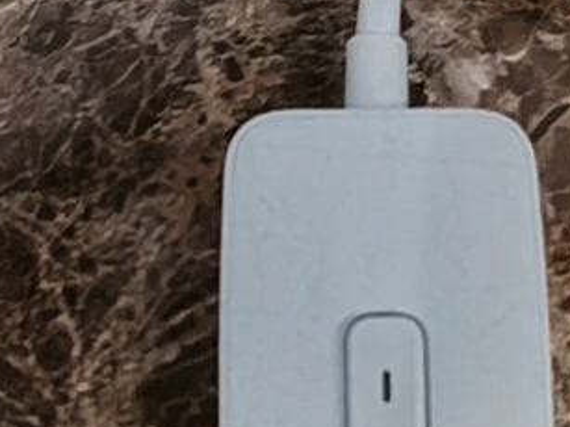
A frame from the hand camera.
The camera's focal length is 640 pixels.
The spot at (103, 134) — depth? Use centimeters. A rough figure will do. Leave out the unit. 12
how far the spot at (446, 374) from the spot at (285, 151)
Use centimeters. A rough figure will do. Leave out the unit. 4
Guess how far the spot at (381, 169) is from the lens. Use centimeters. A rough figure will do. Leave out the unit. 8
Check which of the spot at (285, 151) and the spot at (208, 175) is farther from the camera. spot at (208, 175)
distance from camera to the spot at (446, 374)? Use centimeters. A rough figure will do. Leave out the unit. 8
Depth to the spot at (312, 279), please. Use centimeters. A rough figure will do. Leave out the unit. 8
